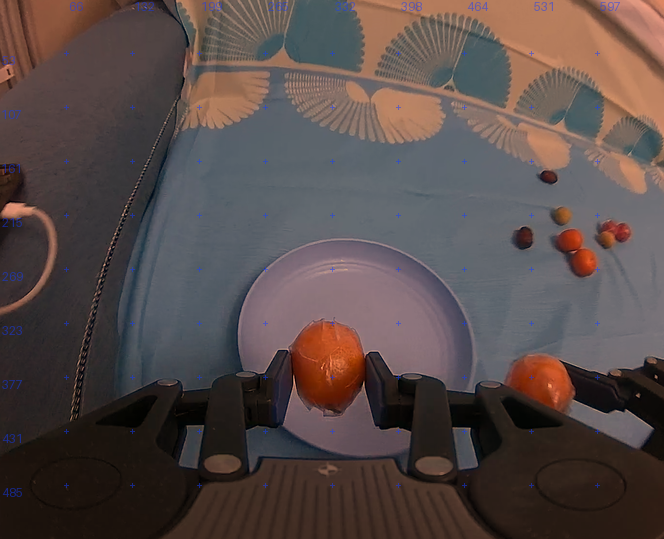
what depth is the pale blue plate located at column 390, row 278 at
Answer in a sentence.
Seen from the camera, the pale blue plate located at column 390, row 278 lies at a depth of 342 millimetres.
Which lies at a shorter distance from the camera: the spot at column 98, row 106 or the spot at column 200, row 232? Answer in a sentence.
Of the spot at column 98, row 106 and the spot at column 200, row 232, the one in front from the camera's view is the spot at column 98, row 106.
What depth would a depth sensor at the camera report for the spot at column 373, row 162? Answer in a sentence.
Relative to the camera, the spot at column 373, row 162 sits at a depth of 466 millimetres.
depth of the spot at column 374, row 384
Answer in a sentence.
From the viewpoint of this photo, the spot at column 374, row 384 is 119 millimetres away.
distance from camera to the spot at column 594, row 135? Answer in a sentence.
The camera's distance to the spot at column 594, row 135 comes out to 652 millimetres.
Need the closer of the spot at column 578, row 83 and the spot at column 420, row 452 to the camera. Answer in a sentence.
Between the spot at column 578, row 83 and the spot at column 420, row 452, the one more in the foreground is the spot at column 420, row 452.
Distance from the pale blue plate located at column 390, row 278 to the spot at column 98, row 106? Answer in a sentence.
The straight-line distance between the spot at column 98, row 106 and the pale blue plate located at column 390, row 278 is 332 millimetres.
